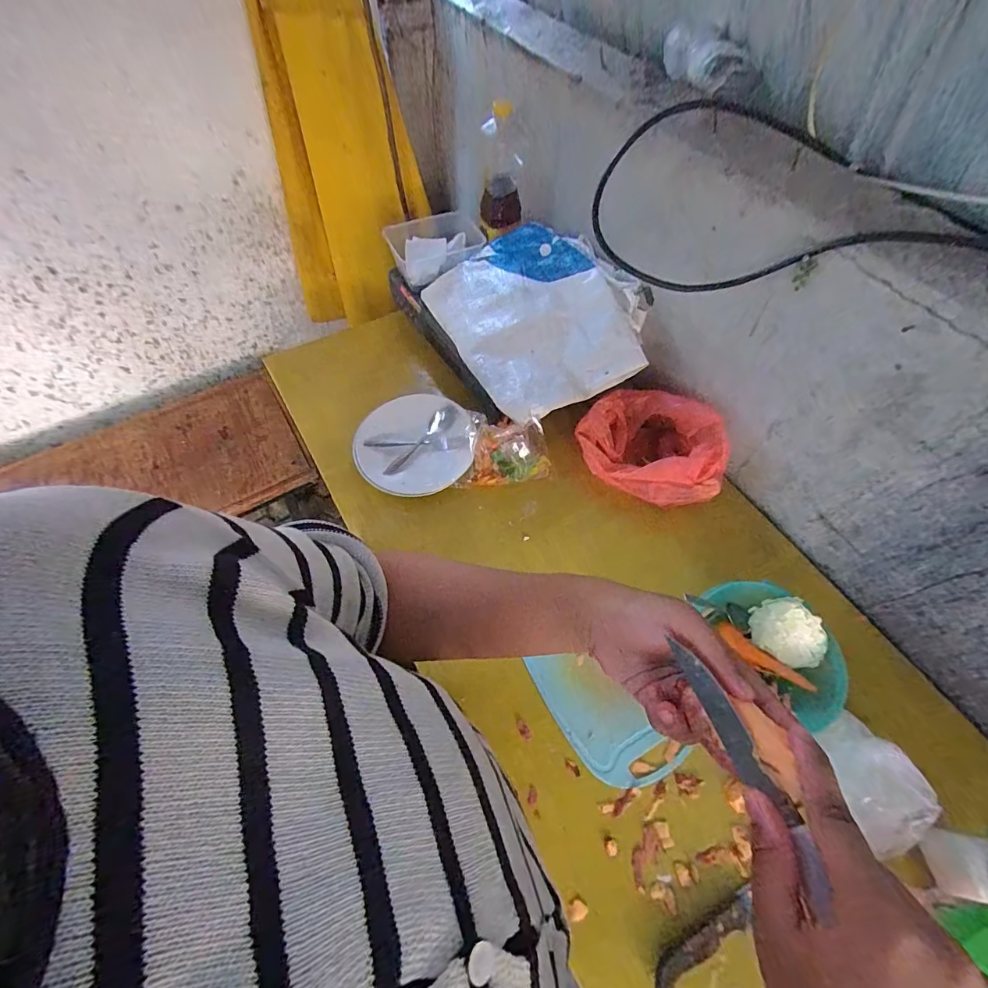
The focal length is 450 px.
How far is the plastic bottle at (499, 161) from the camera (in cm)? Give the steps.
Opposite edges: (502, 99), (500, 235)
True size parallel to the image plane ≈ 23.6 cm
Apparent size = √((502 − 500)² + (235 − 99)²) = 136 px
Distance = focal length × true size / apparent size = 450 × 23.6 / 136 = 78.1 cm
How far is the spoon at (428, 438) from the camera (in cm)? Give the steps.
Opposite edges: (453, 405), (390, 475)
True size parallel to the image plane ≈ 16.0 cm
Apparent size = √((453 − 390)² + (475 − 405)²) = 94 px
Distance = focal length × true size / apparent size = 450 × 16.0 / 94 = 76.6 cm
